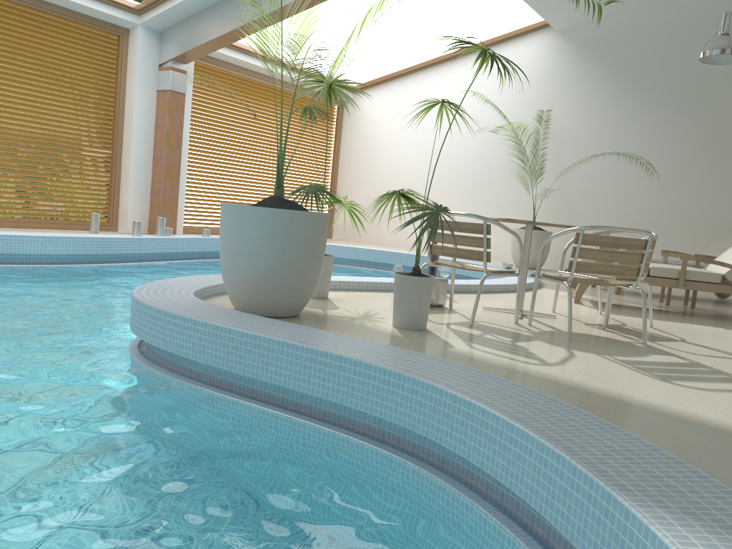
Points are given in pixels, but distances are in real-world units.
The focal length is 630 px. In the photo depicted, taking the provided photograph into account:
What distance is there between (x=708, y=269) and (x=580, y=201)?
4851 mm

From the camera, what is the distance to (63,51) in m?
8.85

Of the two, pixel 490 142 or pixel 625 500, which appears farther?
pixel 490 142

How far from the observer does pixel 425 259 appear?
10.0 metres

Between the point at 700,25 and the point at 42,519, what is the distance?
11.1m

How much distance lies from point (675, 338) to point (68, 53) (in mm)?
8555

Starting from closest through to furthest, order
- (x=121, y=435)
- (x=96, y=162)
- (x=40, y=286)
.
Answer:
1. (x=121, y=435)
2. (x=40, y=286)
3. (x=96, y=162)

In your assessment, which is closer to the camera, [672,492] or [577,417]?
[672,492]

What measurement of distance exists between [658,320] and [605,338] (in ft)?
4.90

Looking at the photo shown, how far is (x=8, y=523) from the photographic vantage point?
172cm

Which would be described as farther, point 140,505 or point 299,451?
point 299,451

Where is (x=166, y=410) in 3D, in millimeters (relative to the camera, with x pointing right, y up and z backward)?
(-863, -588, -2738)

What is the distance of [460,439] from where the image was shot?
7.18ft

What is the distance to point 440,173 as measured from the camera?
1248 centimetres

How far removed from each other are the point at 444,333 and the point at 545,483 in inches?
79.7

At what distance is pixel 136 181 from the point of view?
954 cm

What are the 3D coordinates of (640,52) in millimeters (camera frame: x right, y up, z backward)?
(4491, 3627, -10359)

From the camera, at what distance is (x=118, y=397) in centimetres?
284

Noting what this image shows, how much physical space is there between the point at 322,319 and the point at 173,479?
6.06 ft

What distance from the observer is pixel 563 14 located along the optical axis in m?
10.5

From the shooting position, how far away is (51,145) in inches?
349

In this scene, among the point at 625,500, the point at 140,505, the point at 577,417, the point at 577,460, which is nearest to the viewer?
the point at 625,500

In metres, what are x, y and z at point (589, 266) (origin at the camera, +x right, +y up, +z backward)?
(1.43, 0.05, -4.06)
